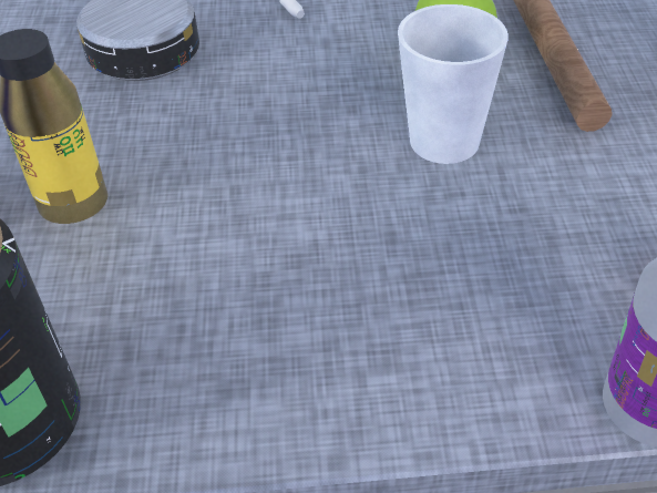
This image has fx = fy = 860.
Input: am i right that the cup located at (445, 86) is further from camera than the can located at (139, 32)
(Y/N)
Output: N
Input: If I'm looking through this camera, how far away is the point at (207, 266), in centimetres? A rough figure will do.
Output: about 51cm
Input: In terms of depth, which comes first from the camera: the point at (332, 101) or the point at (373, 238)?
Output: the point at (373, 238)
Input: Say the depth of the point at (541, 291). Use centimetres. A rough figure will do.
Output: about 48cm
